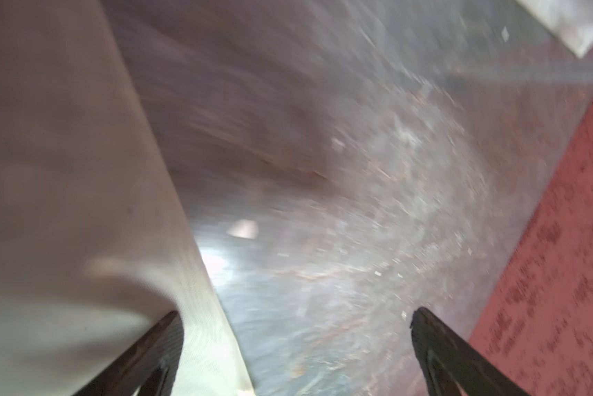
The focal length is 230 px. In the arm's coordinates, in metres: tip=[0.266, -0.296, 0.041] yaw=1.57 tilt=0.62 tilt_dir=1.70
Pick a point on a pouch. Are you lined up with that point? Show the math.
Pouch: at (59, 199)
Spot straight below the gripper: (266, 278)
Error right in the image ~ -0.060 m
Error up in the image ~ 0.056 m
Image right, in the arm's axes = (cos(yaw), sin(yaw)) = (cos(1.57), sin(1.57)) = (0.001, 1.000)
Image up, in the arm's axes = (-sin(yaw), cos(yaw)) = (-1.000, 0.001)
Move = error right * image right + error up * image up = -0.060 * (0.001, 1.000) + 0.056 * (-1.000, 0.001) = (-0.056, -0.060) m
Goal = tip + move = (0.266, -0.296) + (-0.056, -0.060) = (0.210, -0.356) m
Distance to move = sqrt((-0.056)**2 + (-0.060)**2) = 0.082 m
Lined up (within 0.02 m)? 0.082 >= 0.02, so no
